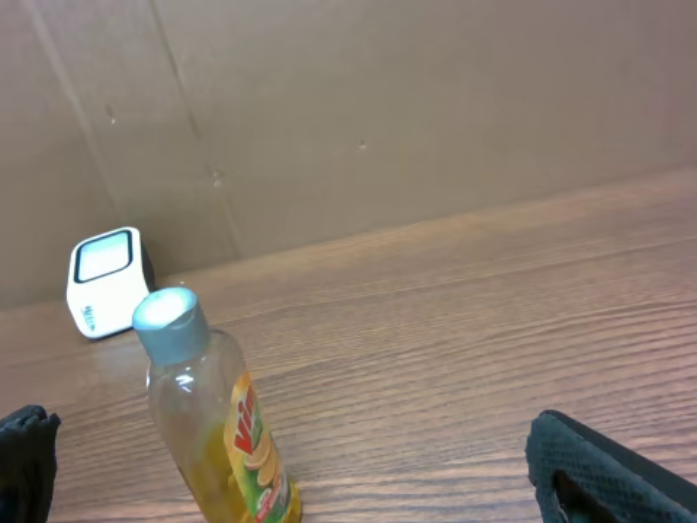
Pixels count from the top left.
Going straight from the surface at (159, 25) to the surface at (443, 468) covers 52.7 centimeters.
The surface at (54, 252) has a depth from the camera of 64.3 centimeters.
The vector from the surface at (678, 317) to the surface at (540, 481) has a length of 34.8 centimeters.
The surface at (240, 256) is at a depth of 65.1 centimeters.
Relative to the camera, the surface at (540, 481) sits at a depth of 9.5 centimeters.
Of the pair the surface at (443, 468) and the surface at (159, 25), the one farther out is the surface at (159, 25).
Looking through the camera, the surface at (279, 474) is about 25.7 centimeters away.
